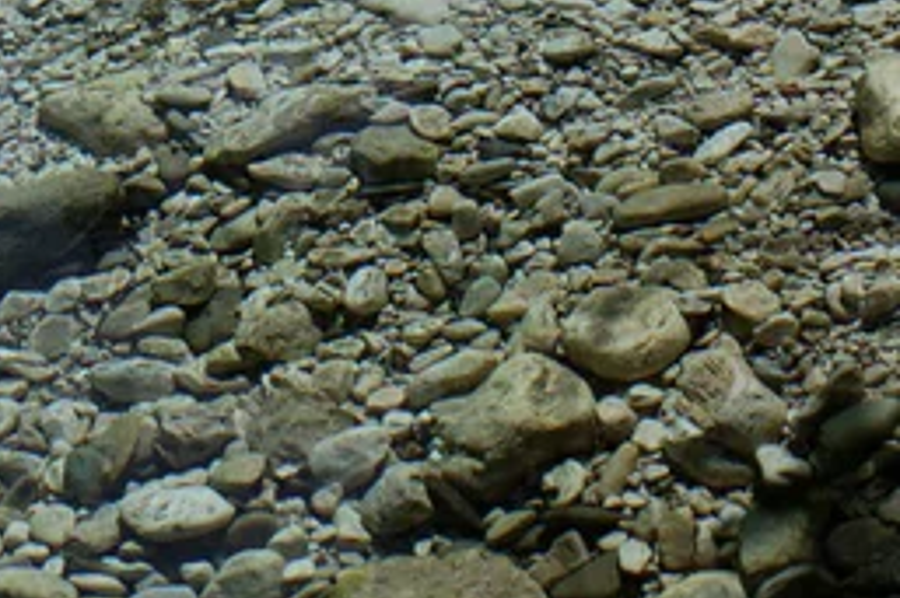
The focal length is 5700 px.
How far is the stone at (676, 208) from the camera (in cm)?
415.4
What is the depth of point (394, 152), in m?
4.267
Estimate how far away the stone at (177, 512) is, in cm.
408.3
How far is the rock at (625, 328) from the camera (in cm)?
407.1
